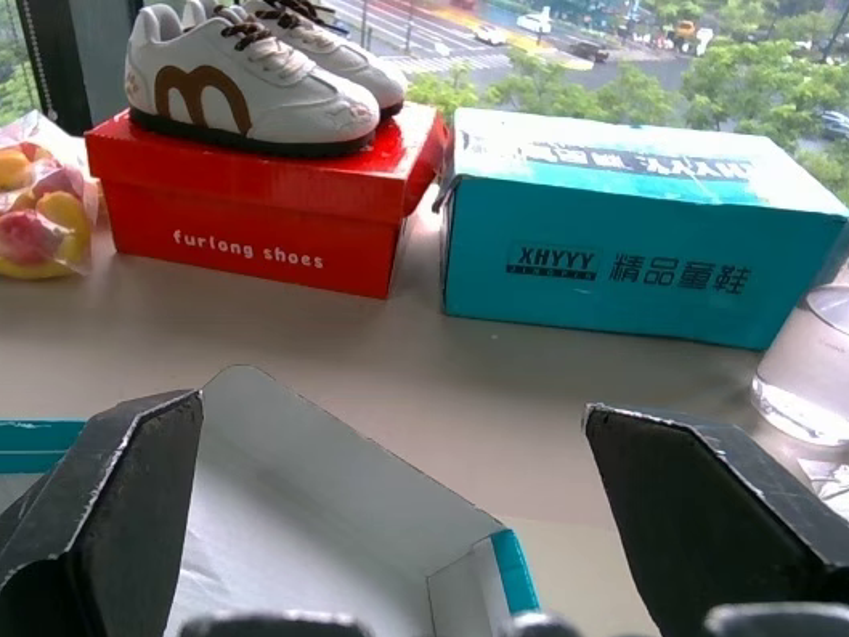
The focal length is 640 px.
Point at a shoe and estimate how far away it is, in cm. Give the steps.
Pixel: (219, 81)
Edges: (127, 57), (376, 104)
Span in the image = √((376 − 127)² + (104 − 57)²) = 253 px
Real span ≈ 16.8 cm
Depth = focal length × real span ÷ span in the image = 640 × 16.8 ÷ 253 = 42.5 cm
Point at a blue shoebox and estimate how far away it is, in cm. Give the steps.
Pixel: (586, 223)
Edges: (446, 208), (830, 251)
Span in the image = √((830 − 446)² + (251 − 208)²) = 386 px
Real span ≈ 23.3 cm
Depth = focal length × real span ÷ span in the image = 640 × 23.3 ÷ 386 = 38.6 cm
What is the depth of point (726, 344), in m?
0.43
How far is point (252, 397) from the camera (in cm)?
25.9
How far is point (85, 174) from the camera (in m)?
0.48
